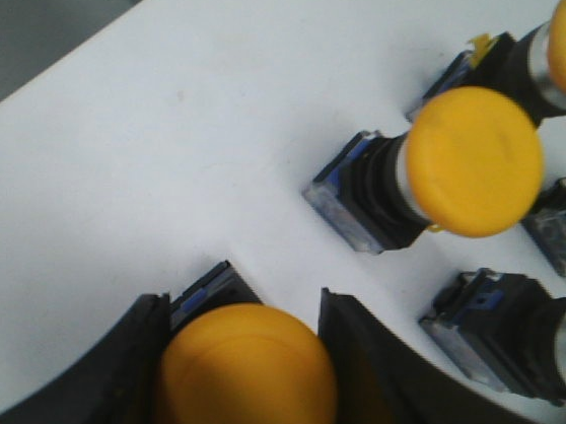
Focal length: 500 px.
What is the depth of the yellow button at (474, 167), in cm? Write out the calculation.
Physical span: about 3.8 cm
Endpoints: (474, 87), (474, 236)
Span in the image = 236 - 87 = 149 px
Depth = focal length * physical span / span in the image = 500 * 3.8 / 149 = 12.8 cm
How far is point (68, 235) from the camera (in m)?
0.17
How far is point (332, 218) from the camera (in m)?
0.19
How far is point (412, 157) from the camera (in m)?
0.12
